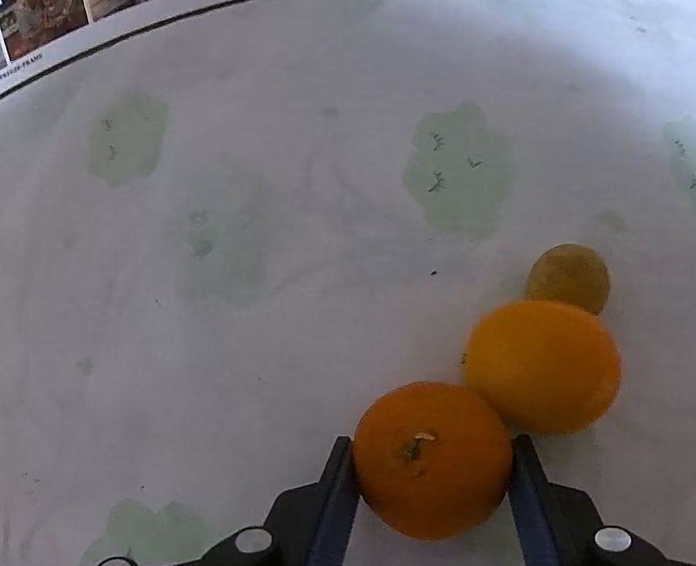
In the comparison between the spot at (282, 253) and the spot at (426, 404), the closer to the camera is the spot at (426, 404).
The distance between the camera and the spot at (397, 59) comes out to 21.9 cm.
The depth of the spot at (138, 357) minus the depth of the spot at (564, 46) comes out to -7.7 cm.
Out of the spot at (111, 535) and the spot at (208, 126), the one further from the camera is the spot at (208, 126).
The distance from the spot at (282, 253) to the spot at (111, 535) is 11.0 cm.
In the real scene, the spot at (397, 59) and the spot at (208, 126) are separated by 9.6 cm, point to point.
